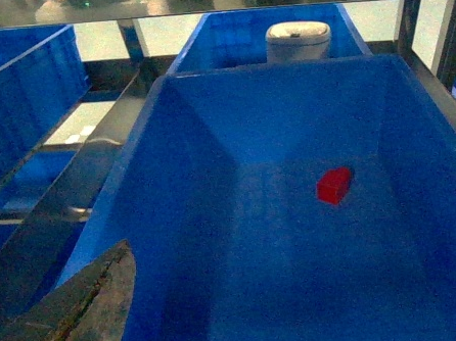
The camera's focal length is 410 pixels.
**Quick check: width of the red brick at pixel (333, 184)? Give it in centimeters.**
I'd estimate 4.4 cm.

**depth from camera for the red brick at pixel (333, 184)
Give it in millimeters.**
It's about 585 mm away.

